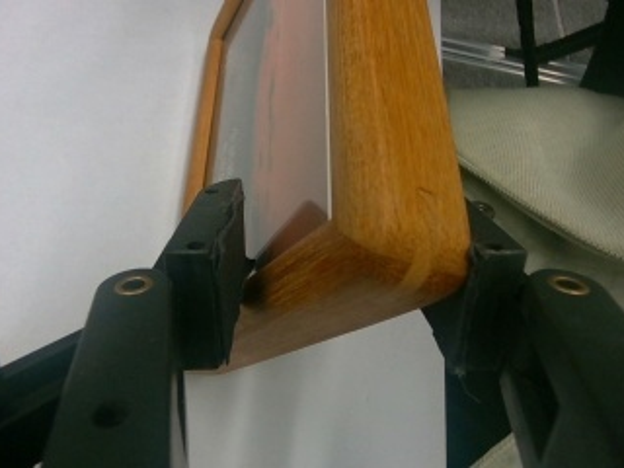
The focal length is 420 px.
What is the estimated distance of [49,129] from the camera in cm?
19.6

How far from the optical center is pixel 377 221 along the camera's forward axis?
2.88 inches

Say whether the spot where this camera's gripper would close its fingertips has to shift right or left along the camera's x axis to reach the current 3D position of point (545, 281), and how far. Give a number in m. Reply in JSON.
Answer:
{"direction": "right", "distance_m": 0.040}

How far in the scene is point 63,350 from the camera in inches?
2.66

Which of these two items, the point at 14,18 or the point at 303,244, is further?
the point at 14,18

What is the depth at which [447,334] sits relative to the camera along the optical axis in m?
0.086

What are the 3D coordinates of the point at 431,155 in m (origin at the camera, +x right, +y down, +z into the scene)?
(0.023, -0.015, 0.083)

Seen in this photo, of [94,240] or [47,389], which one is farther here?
[94,240]

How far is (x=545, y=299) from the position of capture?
0.071 meters

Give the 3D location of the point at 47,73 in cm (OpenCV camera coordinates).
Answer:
(-13.5, -8.2, 21.0)

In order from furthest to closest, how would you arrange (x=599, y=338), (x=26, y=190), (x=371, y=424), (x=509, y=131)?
(x=509, y=131) > (x=26, y=190) > (x=371, y=424) > (x=599, y=338)

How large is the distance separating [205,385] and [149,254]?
0.059 m

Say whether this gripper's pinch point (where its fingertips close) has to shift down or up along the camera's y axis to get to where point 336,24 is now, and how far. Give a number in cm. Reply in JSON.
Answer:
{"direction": "up", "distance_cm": 4.1}

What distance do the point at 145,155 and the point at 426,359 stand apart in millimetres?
154

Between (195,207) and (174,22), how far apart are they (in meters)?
0.190

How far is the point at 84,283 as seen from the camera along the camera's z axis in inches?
6.56

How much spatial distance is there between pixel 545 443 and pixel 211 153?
164 millimetres

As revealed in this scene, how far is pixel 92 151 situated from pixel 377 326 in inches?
5.95

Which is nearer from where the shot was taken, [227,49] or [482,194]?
[227,49]

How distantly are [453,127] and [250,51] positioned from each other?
151mm

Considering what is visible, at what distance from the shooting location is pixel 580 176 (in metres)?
0.253

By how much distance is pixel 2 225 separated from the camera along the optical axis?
0.172 m

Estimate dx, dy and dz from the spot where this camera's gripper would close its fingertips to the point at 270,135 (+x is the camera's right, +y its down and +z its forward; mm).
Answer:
(-13, -24, 13)

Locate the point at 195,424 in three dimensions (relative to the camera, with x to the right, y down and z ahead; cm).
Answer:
(-4.2, 6.8, 15.0)

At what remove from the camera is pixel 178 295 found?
0.078 metres

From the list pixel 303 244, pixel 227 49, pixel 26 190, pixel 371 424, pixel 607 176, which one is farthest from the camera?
pixel 607 176

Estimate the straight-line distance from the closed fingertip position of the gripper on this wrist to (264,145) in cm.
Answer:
3.2
